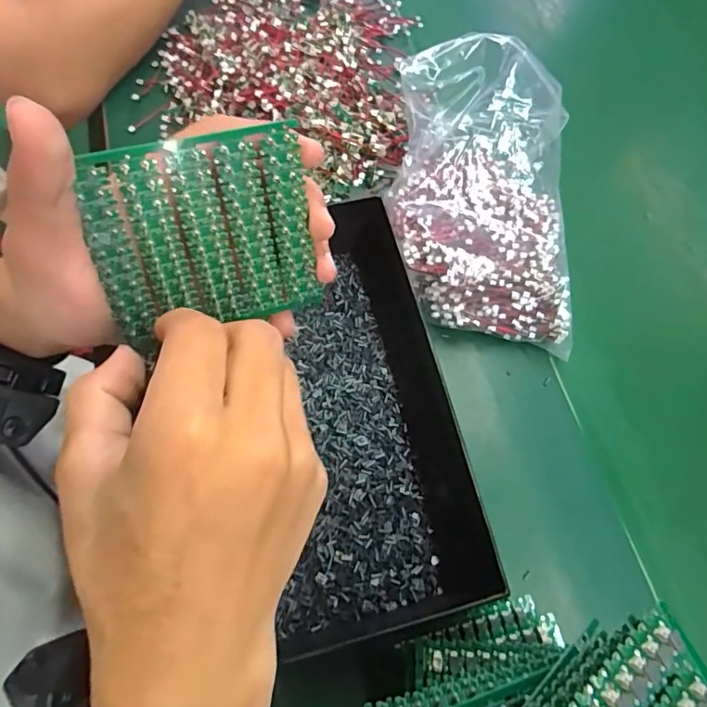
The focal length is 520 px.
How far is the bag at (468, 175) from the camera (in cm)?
37.8
